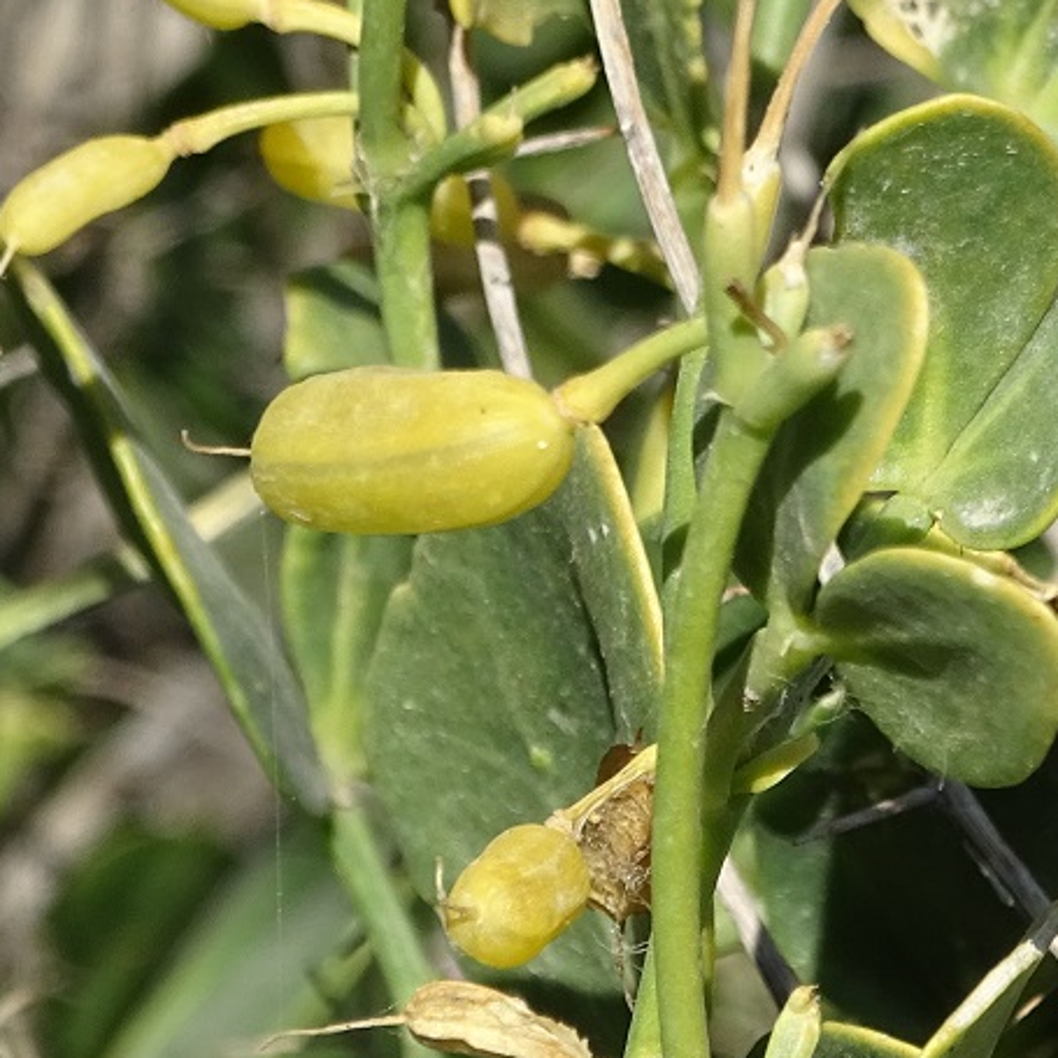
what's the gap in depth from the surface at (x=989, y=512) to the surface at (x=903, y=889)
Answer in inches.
1.7

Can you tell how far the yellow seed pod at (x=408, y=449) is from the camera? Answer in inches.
9.9

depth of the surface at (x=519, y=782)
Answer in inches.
11.9

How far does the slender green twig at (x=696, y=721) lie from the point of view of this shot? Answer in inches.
9.9

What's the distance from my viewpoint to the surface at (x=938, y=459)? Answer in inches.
10.7

